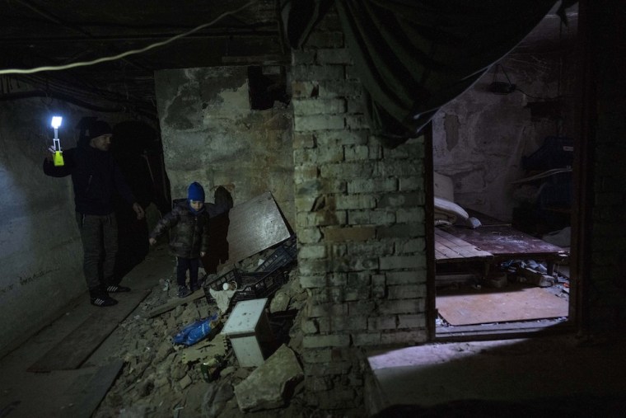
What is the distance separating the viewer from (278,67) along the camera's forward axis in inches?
201

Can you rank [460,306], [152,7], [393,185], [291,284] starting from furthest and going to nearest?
[291,284] → [460,306] → [152,7] → [393,185]

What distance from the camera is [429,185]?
238cm

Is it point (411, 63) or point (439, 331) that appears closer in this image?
point (411, 63)

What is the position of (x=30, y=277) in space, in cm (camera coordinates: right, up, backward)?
(-363, -88, -423)

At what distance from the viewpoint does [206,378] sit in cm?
307

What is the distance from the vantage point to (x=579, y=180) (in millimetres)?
2438

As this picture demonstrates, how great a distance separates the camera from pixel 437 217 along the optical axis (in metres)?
5.45

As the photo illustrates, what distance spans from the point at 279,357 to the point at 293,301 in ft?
3.45

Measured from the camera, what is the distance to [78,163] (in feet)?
15.6

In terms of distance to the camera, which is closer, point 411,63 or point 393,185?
point 411,63

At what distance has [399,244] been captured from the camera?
2416 millimetres

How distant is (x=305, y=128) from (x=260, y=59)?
1.34 meters

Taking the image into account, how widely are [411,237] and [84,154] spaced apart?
479 cm

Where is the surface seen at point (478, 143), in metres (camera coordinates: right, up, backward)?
(3.44, 1.37, -6.85)

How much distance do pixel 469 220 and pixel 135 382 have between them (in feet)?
16.4

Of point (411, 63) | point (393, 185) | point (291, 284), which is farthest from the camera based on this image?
point (291, 284)

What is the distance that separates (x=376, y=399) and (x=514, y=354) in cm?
106

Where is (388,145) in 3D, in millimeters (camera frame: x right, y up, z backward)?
(519, 437, -2275)

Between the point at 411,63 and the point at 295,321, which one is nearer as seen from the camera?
the point at 411,63

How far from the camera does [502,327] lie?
2605 mm

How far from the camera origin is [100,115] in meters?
6.28

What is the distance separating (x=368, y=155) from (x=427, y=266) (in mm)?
928
